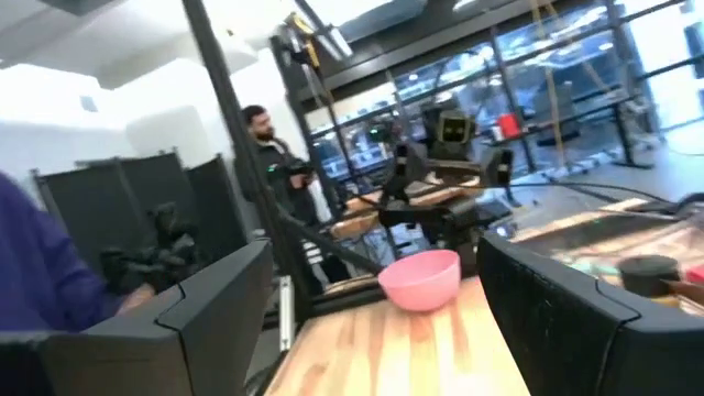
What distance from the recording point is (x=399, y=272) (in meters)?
0.702

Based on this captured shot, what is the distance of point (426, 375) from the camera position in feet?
1.512

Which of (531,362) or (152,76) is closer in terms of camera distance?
(531,362)

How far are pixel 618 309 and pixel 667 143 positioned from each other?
5.447m

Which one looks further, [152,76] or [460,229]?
[152,76]

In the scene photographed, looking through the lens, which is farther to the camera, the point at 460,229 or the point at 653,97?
the point at 653,97

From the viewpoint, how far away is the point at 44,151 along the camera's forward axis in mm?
2813

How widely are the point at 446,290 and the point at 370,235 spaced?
1199mm

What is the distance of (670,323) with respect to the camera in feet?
0.198

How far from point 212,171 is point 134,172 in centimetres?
66.5

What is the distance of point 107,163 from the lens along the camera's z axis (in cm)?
277.6

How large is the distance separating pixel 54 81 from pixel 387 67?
3.356 m

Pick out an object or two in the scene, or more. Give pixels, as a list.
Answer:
- pink bowl (418,278)

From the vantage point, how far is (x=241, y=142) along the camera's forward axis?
72.7 cm

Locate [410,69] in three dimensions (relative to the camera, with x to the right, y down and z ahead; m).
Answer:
(0.742, -1.531, 4.374)

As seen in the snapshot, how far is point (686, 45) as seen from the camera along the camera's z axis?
404.2 cm

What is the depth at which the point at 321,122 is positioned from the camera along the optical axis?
3.788 m

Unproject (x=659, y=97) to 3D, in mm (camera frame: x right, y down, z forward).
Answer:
(3601, -1137, 4123)
